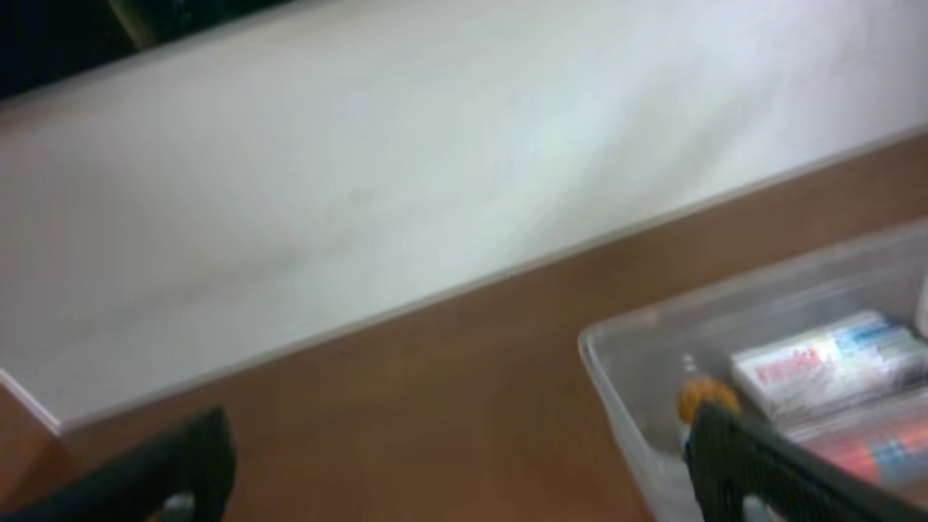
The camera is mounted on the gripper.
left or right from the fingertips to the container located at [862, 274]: Right
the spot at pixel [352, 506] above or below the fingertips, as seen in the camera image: Below
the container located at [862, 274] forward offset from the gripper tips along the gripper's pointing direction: 25.9 cm
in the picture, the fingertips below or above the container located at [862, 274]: Below
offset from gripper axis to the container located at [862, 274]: 31.6 cm to the right, then 10.0 cm down
